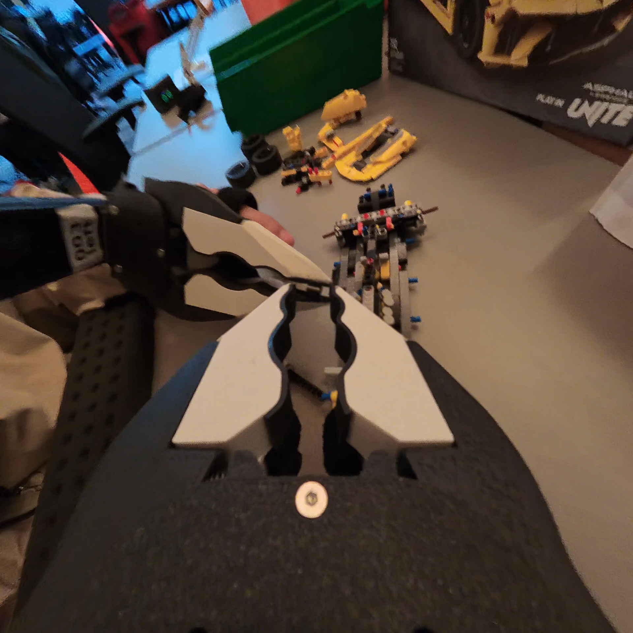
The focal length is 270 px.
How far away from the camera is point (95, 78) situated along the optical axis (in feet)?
11.488

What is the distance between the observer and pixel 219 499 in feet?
0.162

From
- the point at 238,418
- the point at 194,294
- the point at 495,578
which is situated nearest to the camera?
the point at 495,578

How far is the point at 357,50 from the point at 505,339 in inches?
19.72

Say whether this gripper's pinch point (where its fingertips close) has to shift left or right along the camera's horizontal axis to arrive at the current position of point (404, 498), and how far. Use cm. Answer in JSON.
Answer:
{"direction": "right", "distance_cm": 1.7}

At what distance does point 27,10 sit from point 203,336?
513.6cm

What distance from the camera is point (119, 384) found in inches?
10.35

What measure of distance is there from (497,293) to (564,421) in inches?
3.96

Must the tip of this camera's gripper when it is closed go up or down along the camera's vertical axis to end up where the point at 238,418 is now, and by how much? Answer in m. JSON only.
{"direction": "down", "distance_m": 0.042}

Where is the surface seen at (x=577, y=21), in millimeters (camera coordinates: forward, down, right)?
(235, -261, 231)

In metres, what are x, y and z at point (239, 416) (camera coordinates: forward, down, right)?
(0.069, 0.026, -0.020)

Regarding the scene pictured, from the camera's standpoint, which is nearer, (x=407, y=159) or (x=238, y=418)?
(x=238, y=418)

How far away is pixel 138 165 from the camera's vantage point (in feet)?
1.970

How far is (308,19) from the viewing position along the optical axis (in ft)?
1.696

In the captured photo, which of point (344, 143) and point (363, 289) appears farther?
point (344, 143)

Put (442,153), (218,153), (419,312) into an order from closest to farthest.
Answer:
(419,312)
(442,153)
(218,153)

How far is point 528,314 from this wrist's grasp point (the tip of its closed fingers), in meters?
0.175

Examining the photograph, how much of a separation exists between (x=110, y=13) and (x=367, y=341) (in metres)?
3.488

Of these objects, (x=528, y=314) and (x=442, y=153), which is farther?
(x=442, y=153)

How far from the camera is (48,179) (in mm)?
2521

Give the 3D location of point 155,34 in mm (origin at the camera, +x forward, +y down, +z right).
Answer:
(2170, -2302, -1316)

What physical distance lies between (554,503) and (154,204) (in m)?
0.297

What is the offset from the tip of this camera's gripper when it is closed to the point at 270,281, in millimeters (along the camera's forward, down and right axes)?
(54, -12, -35)

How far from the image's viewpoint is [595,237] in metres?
0.220

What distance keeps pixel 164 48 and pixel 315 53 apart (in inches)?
53.65

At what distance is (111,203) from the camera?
17.5 cm

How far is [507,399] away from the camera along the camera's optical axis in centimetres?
18.3
